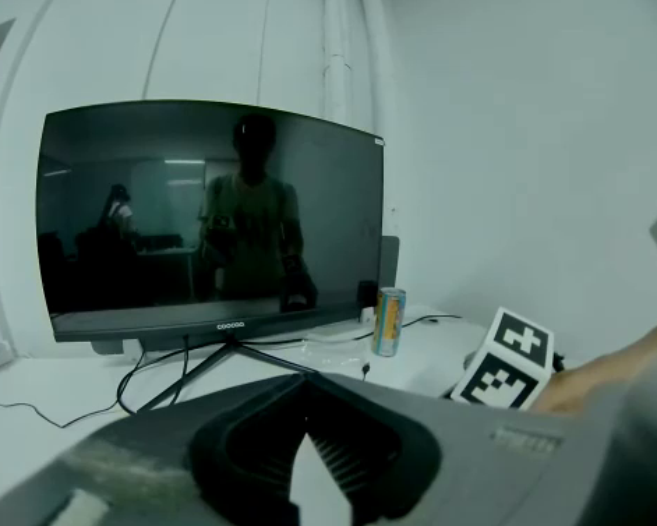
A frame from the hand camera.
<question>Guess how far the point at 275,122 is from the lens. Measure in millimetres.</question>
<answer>About 289 millimetres</answer>
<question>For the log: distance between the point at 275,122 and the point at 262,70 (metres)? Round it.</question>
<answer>About 0.37 metres</answer>
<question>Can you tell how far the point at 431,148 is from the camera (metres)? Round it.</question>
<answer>About 0.71 metres</answer>
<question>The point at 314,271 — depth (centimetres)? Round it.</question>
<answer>About 37 centimetres</answer>
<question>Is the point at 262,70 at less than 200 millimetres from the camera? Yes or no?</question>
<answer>No</answer>
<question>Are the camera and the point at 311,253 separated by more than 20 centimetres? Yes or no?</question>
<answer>Yes</answer>
